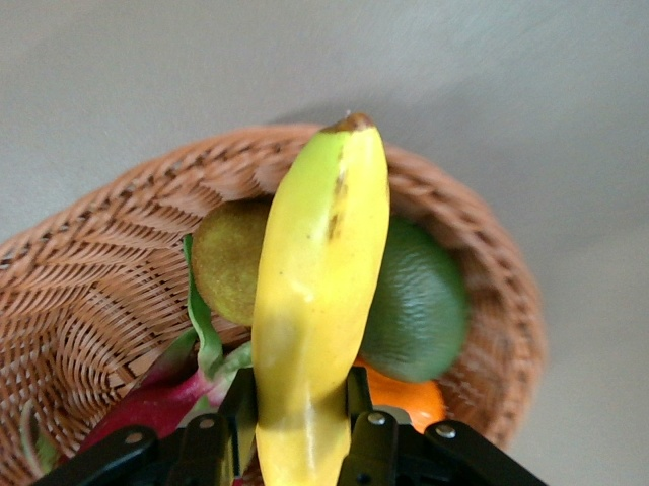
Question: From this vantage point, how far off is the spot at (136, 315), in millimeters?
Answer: Around 256 mm.

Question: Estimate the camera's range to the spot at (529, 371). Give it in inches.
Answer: 7.5 in, roughly.

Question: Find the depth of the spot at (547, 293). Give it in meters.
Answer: That's 0.249 m.

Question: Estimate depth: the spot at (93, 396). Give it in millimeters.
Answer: Around 272 mm.

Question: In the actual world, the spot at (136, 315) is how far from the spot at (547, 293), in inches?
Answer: I get 10.5 in.

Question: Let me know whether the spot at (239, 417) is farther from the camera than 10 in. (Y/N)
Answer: N

